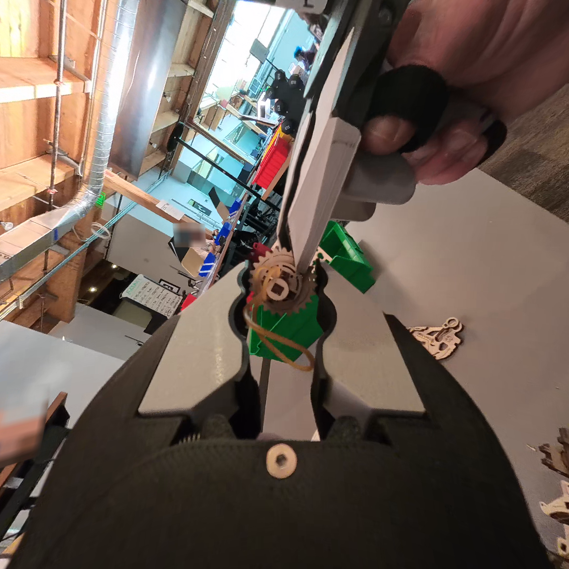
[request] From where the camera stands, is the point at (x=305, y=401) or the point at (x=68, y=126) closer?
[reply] point at (x=305, y=401)
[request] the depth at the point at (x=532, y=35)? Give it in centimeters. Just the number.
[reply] 11.7
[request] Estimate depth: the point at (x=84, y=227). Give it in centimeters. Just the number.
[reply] 473.6
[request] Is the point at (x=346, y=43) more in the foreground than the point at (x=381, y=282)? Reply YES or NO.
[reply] YES
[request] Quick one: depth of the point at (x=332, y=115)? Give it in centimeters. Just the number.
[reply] 10.2
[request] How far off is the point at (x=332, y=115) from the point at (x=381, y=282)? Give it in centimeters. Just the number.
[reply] 37.0
